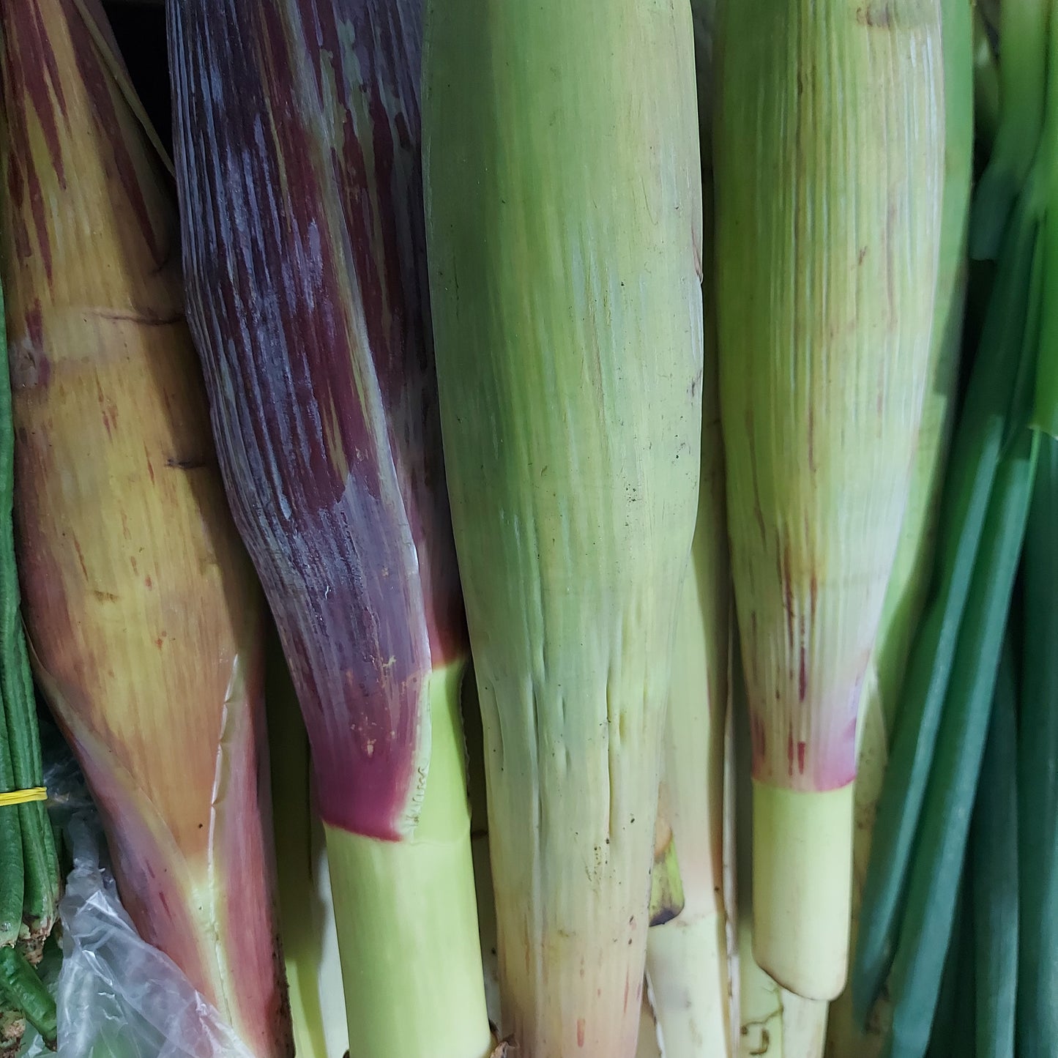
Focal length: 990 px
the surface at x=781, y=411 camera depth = 16 centimetres
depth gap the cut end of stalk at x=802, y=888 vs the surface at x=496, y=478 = 3 centimetres
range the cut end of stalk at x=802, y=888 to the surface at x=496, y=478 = 9 centimetres
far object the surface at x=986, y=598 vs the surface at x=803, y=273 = the surface at x=986, y=598
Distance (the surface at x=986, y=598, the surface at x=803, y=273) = 7 centimetres
